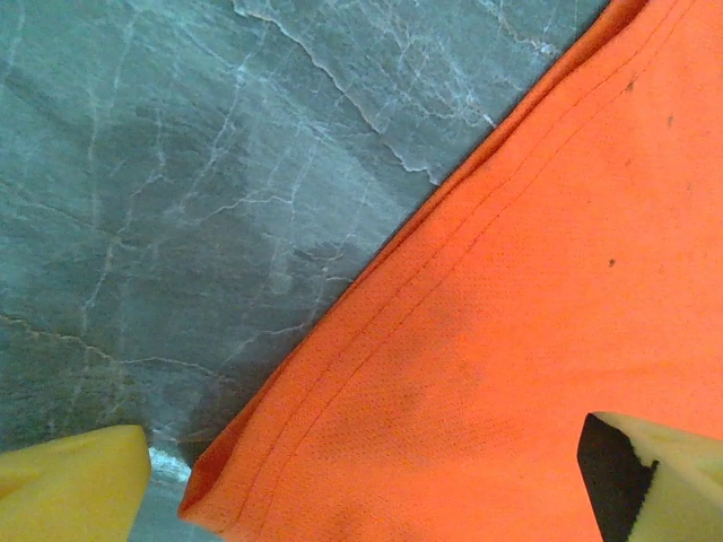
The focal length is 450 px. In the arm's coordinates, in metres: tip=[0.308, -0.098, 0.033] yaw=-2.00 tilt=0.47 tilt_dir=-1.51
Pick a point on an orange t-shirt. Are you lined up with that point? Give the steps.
Orange t-shirt: at (548, 293)
Where the gripper would land: (330, 395)
Gap right in the image ≈ 0.071 m
Gap up in the image ≈ 0.017 m
Image right, in the arm's axes = (cos(yaw), sin(yaw)) = (cos(-2.00), sin(-2.00)) = (-0.416, -0.909)
Image up, in the arm's axes = (-sin(yaw), cos(yaw)) = (0.909, -0.416)
Move = gap right * image right + gap up * image up = 0.071 * (-0.416, -0.909) + 0.017 * (0.909, -0.416) = (-0.014, -0.072) m
Goal = tip + move = (0.308, -0.098) + (-0.014, -0.072) = (0.294, -0.170) m
Distance to move = sqrt((-0.014)^2 + (-0.072)^2) = 0.073 m
Lined up (within 0.02 m)? 0.073 >= 0.02, so no
